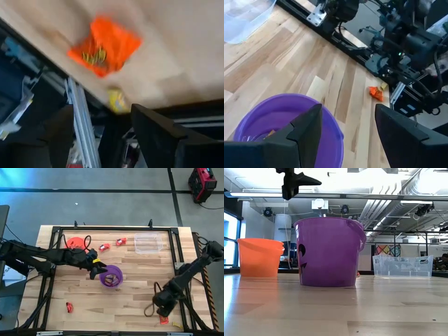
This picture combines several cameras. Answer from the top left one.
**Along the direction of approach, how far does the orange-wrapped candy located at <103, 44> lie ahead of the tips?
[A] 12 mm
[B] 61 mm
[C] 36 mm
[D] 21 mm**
[C]

